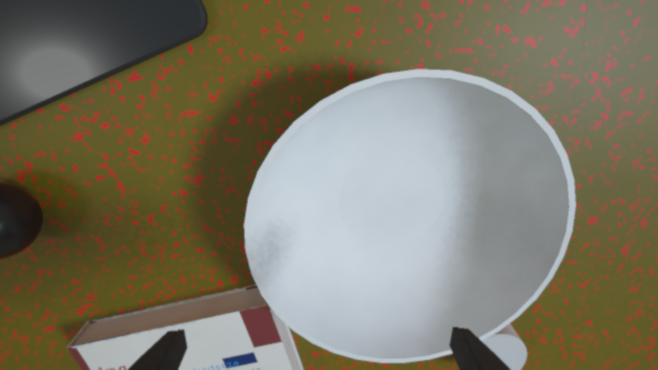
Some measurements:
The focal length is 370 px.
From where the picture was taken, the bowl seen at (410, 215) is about 9.0 inches away.
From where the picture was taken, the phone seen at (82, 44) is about 7.1 inches away.
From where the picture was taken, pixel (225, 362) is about 9.5 inches away.
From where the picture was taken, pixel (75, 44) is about 7.1 inches away.
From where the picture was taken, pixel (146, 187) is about 8.6 inches away.
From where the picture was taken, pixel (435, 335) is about 8.6 inches away.
